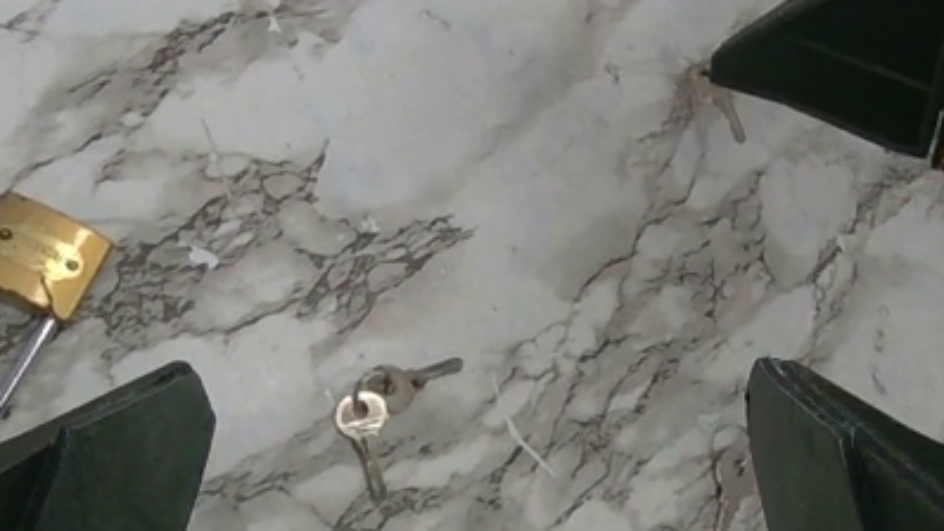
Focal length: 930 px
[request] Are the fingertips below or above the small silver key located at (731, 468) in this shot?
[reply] above
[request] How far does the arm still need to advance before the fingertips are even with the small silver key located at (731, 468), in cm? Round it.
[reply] 8 cm
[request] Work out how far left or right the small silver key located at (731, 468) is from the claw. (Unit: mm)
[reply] 87 mm to the right
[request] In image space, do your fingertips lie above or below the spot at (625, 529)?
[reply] above
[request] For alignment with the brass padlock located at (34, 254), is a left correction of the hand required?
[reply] yes
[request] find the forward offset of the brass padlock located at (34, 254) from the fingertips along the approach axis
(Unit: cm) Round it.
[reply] 8 cm
